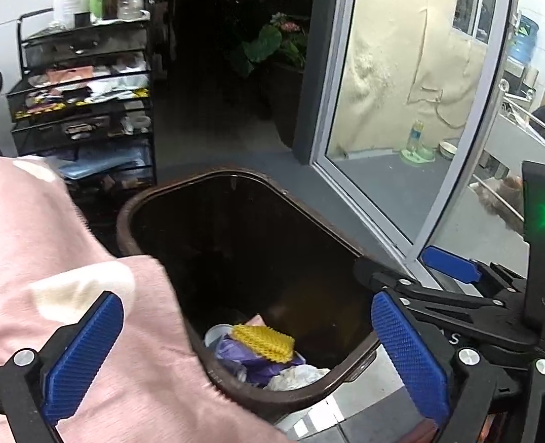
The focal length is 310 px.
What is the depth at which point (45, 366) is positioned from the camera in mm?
60

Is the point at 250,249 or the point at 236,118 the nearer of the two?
the point at 250,249

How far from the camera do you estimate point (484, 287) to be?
0.188 m

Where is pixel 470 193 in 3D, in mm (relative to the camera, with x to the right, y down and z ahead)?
(689, -84, 917)

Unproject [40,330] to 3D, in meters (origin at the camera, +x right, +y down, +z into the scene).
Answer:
(-0.128, 0.064, 0.131)

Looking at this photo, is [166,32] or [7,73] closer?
[7,73]

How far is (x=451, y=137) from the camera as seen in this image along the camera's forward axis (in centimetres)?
212.1

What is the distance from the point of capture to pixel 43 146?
52.6cm

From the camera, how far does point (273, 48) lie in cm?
174.9

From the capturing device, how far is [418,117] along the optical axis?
1830 mm

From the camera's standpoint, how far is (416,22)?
1.355 m

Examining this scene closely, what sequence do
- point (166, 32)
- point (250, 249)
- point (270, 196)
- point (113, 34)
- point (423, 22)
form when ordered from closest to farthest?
point (270, 196)
point (250, 249)
point (113, 34)
point (423, 22)
point (166, 32)

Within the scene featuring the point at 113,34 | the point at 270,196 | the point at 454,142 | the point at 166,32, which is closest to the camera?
the point at 270,196

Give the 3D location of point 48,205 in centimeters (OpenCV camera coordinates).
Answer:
(-23.3, -1.4, 26.4)

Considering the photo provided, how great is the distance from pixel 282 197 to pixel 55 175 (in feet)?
1.081

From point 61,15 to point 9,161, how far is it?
2.000 feet

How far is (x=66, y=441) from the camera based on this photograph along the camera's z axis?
96mm

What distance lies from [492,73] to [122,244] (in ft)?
3.260

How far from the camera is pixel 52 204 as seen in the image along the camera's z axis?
0.906ft

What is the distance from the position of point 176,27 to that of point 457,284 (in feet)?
11.219

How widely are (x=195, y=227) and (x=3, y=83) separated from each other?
3.736ft

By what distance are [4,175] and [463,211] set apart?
1206 millimetres

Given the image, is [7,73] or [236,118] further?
[236,118]
